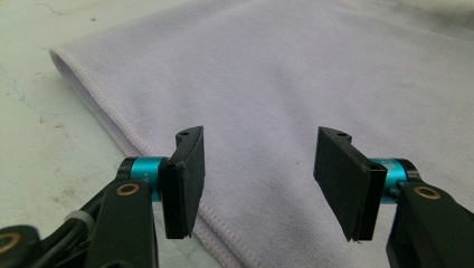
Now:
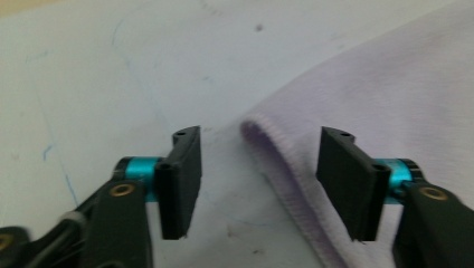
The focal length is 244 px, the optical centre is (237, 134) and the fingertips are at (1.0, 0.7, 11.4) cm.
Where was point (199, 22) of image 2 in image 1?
[47, 20]
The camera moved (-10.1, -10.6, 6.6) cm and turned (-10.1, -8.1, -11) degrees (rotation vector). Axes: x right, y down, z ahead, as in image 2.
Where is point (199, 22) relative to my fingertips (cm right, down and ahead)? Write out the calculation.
Same point in image 1: (47, 20)
Lens distortion: small
Without the rotation = (47, 20) rotated by (10.1, 8.1, 11) degrees = (108, -57)
Disparity in x = 108 − 199 = -91 px
Pixels from centre = 108 − 237 = -129 px
Depth = (focal length × move right − pixels from centre × move ahead) / disparity = (244 × (-10.1) − (-129) × 6.6) / (-91) = (-2464.4 − (-851.4)) / (-91) = -1613 / (-91) = 17.7 cm
Right of the camera = (x − centre x) × depth / focal length = (199 − 237) × 17.7 / 244 = -2.8 cm
Down from the camera = (y − centre y) × depth / focal length = (22 − 134) × 17.7 / 244 = -8.1 cm
Offset = (right, down, depth) − fingertips = (-2.8, -8.1, 17.7) − (1.0, 0.7, 11.4) = (-3.8, -8.8, 6.3) cm
Would closing now pinch that exact spot? no
